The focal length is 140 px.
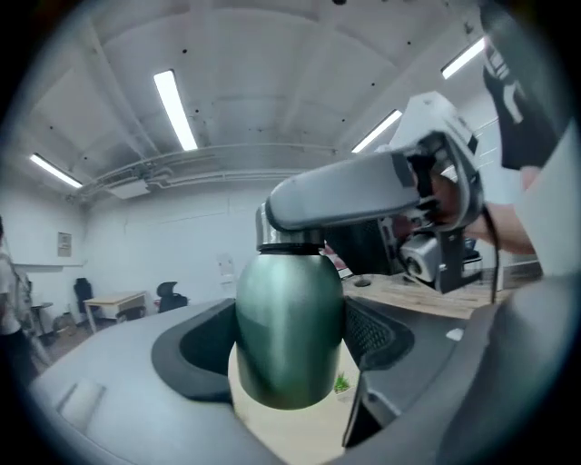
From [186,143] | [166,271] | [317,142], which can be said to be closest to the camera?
[186,143]

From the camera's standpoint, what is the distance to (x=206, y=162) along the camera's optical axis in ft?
8.582

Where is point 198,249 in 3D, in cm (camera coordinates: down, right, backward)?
(35.7, -184.8, -244.7)

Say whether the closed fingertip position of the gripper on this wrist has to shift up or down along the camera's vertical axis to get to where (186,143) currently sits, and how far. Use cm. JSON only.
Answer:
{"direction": "up", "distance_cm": 125.2}

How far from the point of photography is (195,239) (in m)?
2.461

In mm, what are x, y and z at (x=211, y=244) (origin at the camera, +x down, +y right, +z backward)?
(268, -1586, -2552)

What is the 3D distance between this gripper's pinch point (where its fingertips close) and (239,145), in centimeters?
249.2

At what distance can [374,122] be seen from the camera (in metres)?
2.537

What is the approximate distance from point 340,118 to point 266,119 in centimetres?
166.9

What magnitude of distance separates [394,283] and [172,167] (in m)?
5.407

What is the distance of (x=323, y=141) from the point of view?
320.5 cm

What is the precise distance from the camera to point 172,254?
2.259 m

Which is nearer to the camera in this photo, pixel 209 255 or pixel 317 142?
pixel 209 255

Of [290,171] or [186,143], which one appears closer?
[186,143]

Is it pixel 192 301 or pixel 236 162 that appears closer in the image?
pixel 192 301

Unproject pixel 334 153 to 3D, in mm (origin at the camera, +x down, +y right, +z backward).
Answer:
(-1621, 910, -2527)

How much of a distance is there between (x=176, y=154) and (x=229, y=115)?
1.297 metres

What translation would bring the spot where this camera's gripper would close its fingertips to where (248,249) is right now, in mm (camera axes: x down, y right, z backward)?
(315, -879, -2650)

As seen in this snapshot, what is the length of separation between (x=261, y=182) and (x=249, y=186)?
326 millimetres

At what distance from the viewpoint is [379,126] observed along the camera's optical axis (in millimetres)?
1832

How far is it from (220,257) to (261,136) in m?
2.781

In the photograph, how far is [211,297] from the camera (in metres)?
2.362

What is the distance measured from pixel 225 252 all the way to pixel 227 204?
103.2 centimetres

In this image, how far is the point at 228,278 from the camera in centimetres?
234.4

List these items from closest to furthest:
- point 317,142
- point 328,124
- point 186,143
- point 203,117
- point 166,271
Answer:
point 186,143 → point 203,117 → point 166,271 → point 328,124 → point 317,142

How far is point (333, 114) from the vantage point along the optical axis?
2.393 meters

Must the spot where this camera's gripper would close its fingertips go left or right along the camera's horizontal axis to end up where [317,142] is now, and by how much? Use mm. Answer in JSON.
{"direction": "right", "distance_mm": 706}
